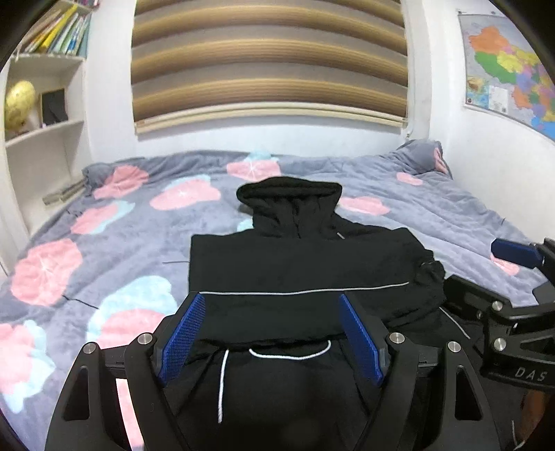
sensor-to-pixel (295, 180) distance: 22.0 inches
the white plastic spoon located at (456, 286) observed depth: not found
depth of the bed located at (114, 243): 16.5 inches
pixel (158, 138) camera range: 30.8 inches
